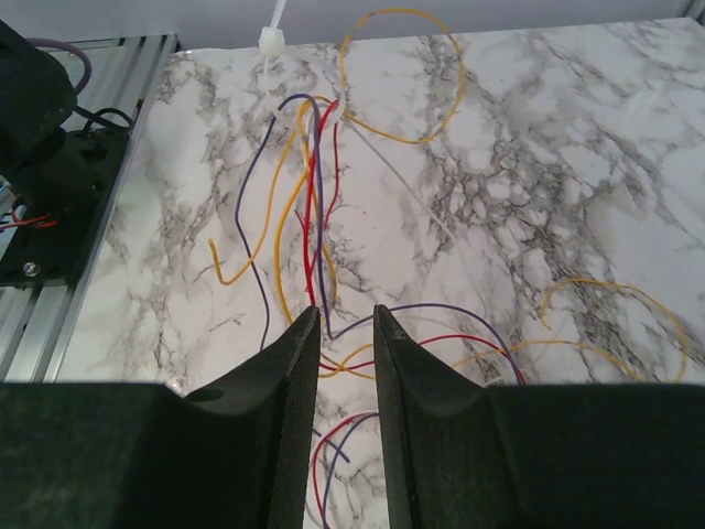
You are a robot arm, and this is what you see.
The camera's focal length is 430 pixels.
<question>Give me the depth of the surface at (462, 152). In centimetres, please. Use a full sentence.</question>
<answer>The surface at (462, 152) sits 43.5 centimetres from the camera.</answer>
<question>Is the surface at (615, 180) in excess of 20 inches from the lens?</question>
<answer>no</answer>
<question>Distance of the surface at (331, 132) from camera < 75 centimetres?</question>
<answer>yes</answer>
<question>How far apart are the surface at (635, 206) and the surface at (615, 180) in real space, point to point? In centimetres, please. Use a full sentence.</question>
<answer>The surface at (635, 206) and the surface at (615, 180) are 3.4 centimetres apart.</answer>
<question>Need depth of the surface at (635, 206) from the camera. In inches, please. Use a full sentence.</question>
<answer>The surface at (635, 206) appears at a camera distance of 15.2 inches.</answer>
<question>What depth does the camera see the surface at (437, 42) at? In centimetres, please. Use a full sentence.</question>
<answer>The surface at (437, 42) appears at a camera distance of 56.2 centimetres.</answer>
